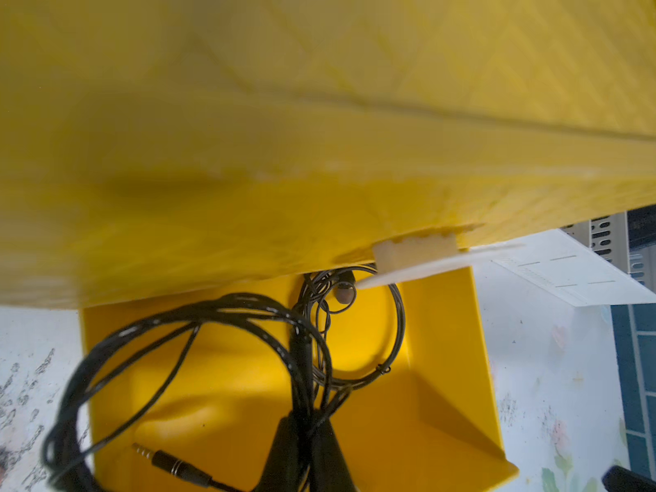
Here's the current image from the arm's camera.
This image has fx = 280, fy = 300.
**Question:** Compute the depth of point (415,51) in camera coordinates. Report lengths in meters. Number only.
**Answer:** 0.04

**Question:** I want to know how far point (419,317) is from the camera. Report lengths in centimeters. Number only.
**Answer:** 18

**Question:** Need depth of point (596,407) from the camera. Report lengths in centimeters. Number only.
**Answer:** 46

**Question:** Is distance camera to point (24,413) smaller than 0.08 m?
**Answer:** no

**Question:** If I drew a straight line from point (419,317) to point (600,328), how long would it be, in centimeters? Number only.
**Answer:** 53

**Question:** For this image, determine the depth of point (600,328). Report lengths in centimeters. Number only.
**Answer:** 51

